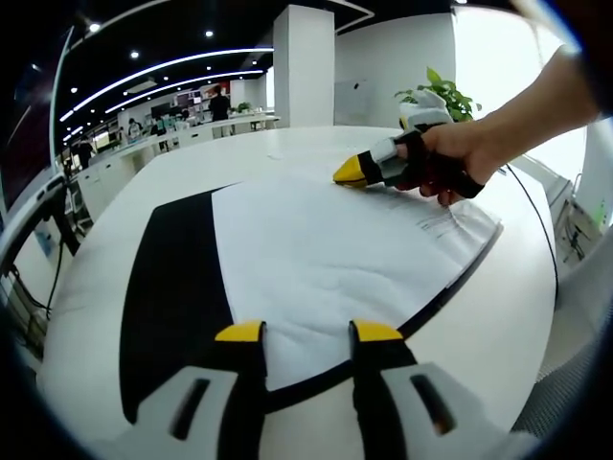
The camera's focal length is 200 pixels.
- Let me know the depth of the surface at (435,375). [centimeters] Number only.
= 4.7
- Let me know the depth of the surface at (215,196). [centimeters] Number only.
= 28.4
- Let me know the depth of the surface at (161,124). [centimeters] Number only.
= 377.7
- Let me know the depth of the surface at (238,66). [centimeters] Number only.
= 462.5
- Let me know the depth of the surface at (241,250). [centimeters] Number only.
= 18.3
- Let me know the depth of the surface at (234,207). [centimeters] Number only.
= 25.4
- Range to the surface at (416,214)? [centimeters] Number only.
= 22.0
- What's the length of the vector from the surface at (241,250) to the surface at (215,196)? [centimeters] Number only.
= 14.7
